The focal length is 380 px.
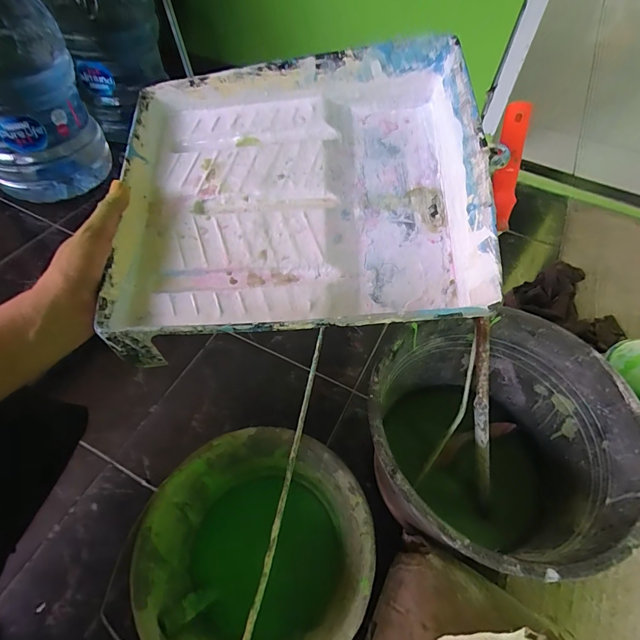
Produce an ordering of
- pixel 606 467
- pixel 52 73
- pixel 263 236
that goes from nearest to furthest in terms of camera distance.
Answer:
1. pixel 263 236
2. pixel 606 467
3. pixel 52 73

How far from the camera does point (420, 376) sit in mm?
602

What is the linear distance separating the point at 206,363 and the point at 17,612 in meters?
0.421

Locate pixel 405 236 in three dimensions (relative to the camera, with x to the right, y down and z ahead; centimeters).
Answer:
(8.6, -8.3, 37.9)

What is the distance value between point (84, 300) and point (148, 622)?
321 mm

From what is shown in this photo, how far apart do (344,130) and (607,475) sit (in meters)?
0.494

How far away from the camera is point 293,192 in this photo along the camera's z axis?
39.3 cm

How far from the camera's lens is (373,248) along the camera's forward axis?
0.380 meters

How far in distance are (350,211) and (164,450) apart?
50.0 cm

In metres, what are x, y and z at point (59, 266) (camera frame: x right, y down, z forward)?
(-0.226, -0.047, 0.330)

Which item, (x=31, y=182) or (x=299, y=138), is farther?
(x=31, y=182)

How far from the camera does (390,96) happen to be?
0.416 meters

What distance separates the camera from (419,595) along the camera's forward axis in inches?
16.25

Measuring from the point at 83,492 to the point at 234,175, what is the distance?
53.8 cm

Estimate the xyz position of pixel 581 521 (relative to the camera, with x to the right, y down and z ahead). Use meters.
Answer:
(0.299, 0.231, 0.435)

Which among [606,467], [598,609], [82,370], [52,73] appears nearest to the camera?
[606,467]

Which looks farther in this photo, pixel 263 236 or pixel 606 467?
pixel 606 467

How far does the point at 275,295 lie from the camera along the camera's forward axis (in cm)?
35.6

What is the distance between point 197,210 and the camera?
0.401 m

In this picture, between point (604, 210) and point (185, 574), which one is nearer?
point (185, 574)

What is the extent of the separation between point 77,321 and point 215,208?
6.77 inches

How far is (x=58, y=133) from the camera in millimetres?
768

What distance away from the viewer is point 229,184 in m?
0.404
